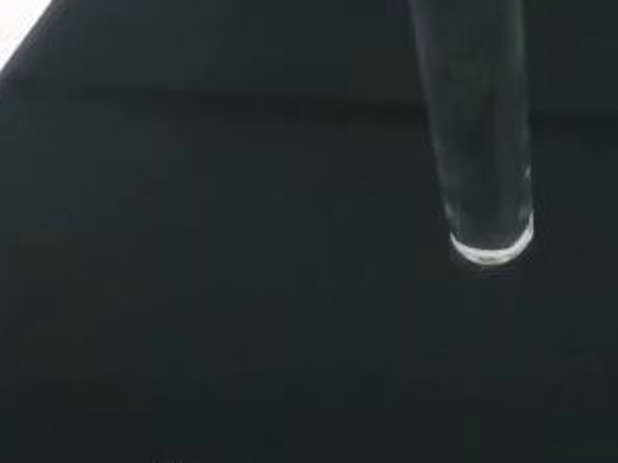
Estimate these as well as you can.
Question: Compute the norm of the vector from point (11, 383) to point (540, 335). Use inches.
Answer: 9 in

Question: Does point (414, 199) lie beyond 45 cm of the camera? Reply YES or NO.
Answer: YES

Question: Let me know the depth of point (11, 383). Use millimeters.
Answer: 551 mm

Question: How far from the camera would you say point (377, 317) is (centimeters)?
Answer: 54 cm

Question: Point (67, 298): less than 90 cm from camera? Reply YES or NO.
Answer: YES

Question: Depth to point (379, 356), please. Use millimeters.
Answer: 527 mm

